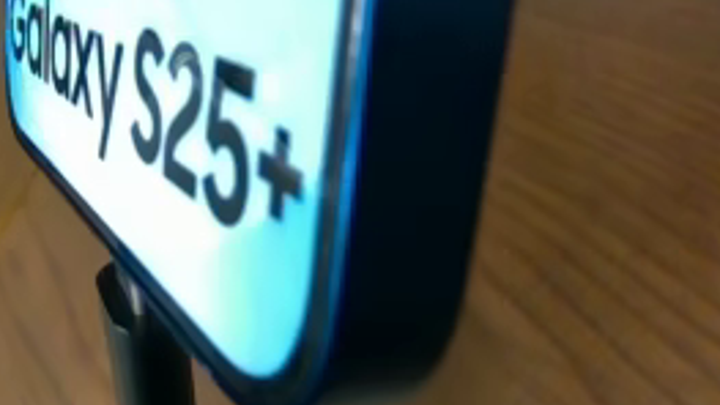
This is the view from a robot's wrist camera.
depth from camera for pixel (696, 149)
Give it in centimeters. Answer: 37.8
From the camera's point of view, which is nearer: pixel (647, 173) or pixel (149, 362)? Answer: pixel (149, 362)
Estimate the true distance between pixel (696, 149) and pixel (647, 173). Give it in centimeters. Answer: 2.0
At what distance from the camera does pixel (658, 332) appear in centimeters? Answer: 35.3
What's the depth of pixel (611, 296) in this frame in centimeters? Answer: 37.3
